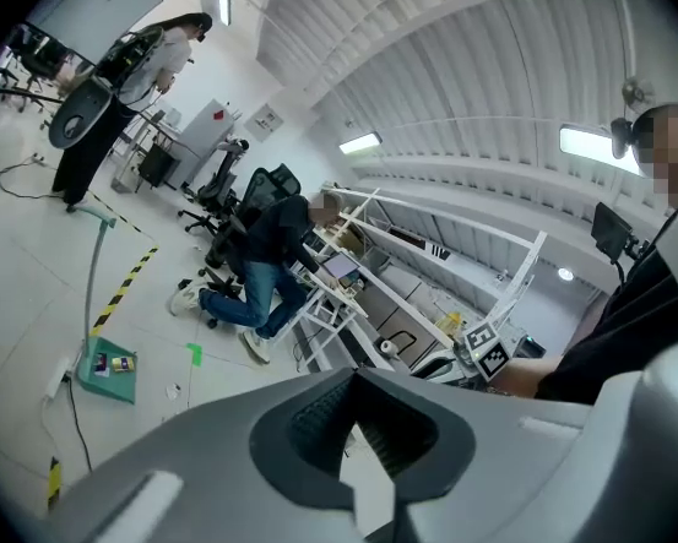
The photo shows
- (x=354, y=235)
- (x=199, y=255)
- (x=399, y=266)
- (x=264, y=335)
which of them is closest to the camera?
(x=264, y=335)

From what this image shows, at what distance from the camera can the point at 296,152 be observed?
10.967 ft

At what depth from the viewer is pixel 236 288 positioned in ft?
5.109

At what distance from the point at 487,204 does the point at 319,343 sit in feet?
8.281

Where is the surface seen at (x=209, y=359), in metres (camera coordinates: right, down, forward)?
(-0.773, 0.510, 0.911)

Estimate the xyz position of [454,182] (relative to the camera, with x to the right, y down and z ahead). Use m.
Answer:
(1.679, -1.346, 2.318)

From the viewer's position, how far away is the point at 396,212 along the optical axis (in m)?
2.304

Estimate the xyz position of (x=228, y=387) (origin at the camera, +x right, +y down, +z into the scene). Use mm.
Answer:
(-627, 643, 852)

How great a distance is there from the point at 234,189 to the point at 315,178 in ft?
5.424

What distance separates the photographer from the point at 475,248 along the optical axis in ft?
4.845

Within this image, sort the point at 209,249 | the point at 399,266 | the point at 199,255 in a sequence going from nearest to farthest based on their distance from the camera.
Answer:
the point at 199,255 < the point at 209,249 < the point at 399,266

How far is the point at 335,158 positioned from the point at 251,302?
3848 mm

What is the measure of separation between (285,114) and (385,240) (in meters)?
3.183

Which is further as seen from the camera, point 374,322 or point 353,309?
point 374,322

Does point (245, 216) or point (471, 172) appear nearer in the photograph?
point (245, 216)

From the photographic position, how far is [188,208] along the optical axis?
2.260 m

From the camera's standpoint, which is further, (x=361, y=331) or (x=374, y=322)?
(x=374, y=322)

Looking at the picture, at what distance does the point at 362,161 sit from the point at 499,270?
11.205ft

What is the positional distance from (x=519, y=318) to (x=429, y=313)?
1.332m

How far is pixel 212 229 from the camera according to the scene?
222.1 cm

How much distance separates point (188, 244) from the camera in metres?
1.671

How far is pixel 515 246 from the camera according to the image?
39.70 inches

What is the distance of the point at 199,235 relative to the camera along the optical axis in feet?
6.550
